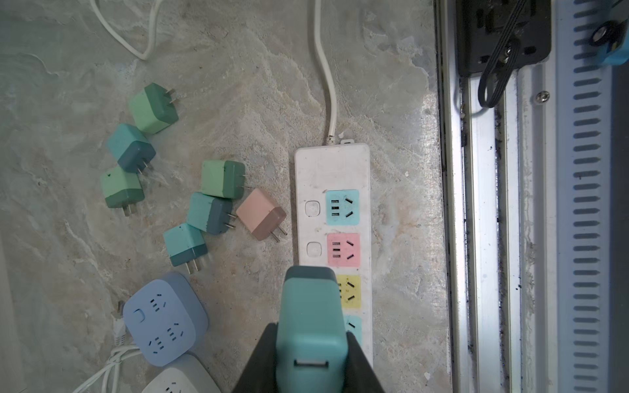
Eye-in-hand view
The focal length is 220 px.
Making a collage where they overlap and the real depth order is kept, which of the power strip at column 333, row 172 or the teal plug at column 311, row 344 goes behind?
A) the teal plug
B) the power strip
B
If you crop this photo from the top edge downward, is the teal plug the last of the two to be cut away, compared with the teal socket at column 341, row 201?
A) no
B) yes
B
